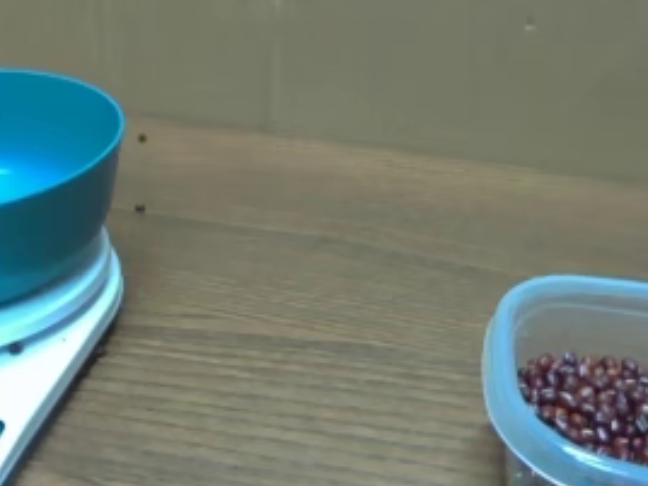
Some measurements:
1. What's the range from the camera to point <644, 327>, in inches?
13.3 in
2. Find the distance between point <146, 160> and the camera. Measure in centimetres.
58.2 cm
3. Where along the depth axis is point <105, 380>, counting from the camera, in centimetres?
37.7 cm
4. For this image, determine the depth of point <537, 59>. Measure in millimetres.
572 mm
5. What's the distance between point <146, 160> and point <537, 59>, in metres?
0.300 m
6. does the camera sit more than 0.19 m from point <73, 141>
Yes
